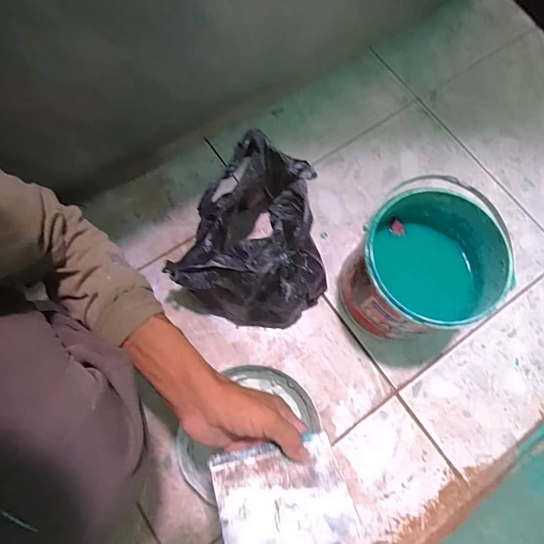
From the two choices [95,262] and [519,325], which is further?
[519,325]

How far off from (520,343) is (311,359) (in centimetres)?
34.8

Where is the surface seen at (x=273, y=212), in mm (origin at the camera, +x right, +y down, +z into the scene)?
(2, -73, 470)

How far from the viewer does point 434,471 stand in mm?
572

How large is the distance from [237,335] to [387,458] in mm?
293

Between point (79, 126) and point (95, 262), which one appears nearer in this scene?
point (95, 262)

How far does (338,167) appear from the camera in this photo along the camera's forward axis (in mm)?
723

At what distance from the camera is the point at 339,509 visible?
1.115 ft

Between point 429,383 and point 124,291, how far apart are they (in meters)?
0.488

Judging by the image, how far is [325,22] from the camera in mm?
760

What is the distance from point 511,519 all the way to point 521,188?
549 mm

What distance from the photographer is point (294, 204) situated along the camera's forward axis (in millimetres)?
476

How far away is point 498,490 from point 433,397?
0.142m

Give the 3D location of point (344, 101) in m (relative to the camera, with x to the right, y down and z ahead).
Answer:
(0.141, -0.330, 0.741)

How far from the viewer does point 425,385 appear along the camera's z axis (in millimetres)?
608

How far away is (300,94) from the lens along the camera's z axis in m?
0.742

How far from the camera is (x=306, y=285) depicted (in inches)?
22.27

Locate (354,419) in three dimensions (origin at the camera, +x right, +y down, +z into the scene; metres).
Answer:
(0.127, 0.226, 0.587)

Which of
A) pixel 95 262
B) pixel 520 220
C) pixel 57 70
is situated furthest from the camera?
pixel 520 220

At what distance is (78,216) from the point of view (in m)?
0.386

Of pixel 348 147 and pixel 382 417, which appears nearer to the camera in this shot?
pixel 382 417

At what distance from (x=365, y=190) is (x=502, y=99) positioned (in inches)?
14.07

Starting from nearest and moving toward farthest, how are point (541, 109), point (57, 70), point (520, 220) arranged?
point (57, 70) → point (520, 220) → point (541, 109)
